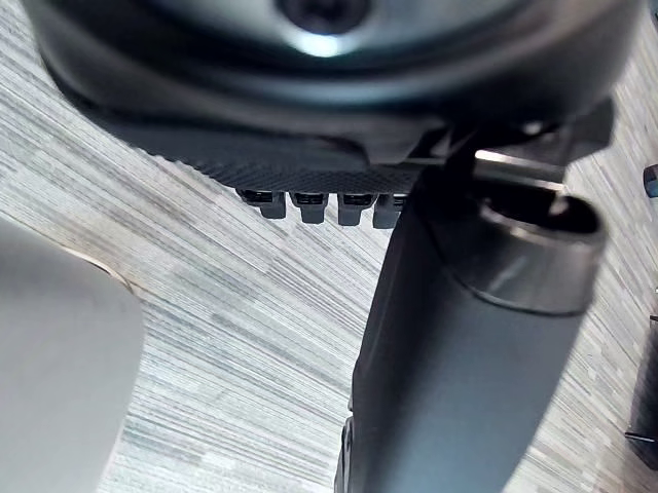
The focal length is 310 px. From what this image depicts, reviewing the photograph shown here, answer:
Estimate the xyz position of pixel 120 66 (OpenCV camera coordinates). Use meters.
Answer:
(-0.031, -0.028, 0.043)

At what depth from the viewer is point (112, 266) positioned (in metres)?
0.49

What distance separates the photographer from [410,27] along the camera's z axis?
0.125ft

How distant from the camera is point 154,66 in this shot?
0.04 m

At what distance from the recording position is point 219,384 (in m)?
0.57

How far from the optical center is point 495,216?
0.04 m

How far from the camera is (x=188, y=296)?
21.36 inches

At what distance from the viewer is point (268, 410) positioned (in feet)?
2.01

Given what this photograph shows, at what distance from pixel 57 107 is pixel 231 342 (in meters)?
0.46

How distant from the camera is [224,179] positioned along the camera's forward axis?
0.255 feet

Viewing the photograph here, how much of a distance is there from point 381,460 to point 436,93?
6.2cm

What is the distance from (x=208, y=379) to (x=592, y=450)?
156.5 centimetres

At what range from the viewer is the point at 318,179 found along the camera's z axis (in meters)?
0.07

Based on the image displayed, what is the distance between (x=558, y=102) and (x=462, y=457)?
2.24 inches

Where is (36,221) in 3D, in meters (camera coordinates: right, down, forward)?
(-0.446, -0.061, 0.445)

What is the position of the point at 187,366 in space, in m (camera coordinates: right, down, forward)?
(-0.272, 0.182, 0.543)

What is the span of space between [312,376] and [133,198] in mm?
470

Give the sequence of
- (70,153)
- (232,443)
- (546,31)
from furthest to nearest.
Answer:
(232,443) → (70,153) → (546,31)

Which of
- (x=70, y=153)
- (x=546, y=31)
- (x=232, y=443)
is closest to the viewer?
(x=546, y=31)

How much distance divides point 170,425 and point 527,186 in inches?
25.63

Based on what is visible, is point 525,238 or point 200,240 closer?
point 525,238

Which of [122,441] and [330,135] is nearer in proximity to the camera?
[330,135]
